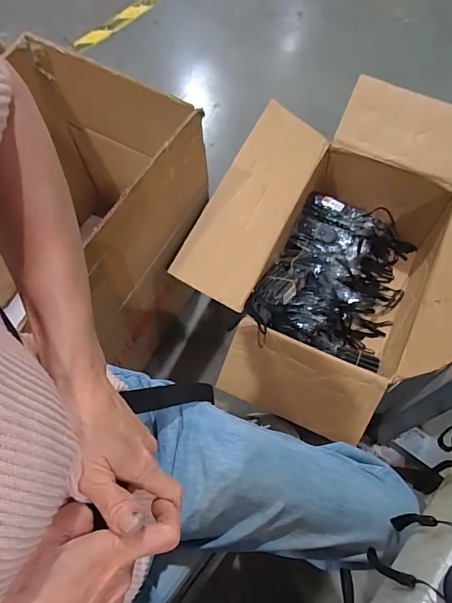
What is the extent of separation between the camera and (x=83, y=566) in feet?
0.76

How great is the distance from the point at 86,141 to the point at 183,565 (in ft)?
2.79

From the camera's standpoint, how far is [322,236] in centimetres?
99.5

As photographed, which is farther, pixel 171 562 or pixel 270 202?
pixel 270 202

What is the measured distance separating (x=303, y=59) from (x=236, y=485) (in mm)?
1448

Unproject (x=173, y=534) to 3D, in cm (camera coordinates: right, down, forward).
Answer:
(-3.6, 16.1, 27.1)

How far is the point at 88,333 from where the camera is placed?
30.2 cm

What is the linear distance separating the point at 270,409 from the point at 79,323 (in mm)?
544

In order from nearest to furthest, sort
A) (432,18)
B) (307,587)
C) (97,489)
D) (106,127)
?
(97,489) → (307,587) → (106,127) → (432,18)

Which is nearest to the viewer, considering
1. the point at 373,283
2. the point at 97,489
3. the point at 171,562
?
the point at 97,489

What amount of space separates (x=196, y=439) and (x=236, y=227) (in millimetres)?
475

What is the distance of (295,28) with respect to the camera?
1515mm

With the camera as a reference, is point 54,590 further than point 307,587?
No

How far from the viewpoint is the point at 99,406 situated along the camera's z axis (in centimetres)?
28.7

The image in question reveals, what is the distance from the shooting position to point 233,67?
147.8 centimetres

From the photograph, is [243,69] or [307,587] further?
[243,69]

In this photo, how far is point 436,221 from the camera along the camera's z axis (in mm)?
969

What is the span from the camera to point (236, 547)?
0.46 meters

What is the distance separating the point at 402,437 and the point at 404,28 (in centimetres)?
129.5

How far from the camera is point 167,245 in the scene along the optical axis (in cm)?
82.2

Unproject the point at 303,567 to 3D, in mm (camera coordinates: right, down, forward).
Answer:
(150, 515, 734)

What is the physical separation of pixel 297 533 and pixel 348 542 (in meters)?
0.06

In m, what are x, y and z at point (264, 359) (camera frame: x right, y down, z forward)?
(0.073, 0.112, 0.768)
